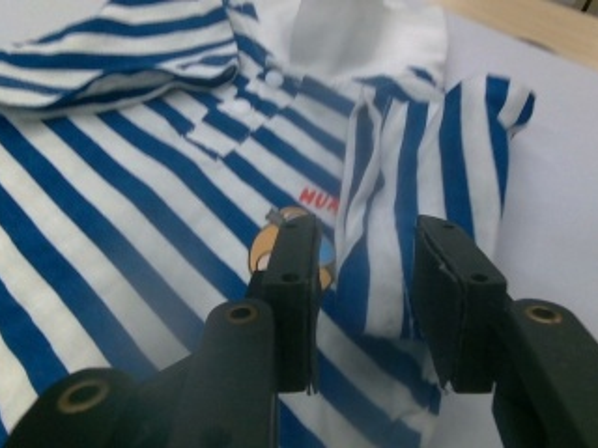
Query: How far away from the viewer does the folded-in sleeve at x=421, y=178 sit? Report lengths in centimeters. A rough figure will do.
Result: Roughly 15 centimeters from the viewpoint.
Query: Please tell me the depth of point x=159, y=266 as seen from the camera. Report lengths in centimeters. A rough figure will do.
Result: It's about 15 centimeters away.
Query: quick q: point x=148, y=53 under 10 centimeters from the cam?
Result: No
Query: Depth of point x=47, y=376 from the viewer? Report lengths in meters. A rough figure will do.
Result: Close to 0.13 meters.
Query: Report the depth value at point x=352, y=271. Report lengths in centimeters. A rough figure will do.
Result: I'd say 14 centimeters.
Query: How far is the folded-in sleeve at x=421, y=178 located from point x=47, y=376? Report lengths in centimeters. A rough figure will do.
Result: Approximately 14 centimeters.
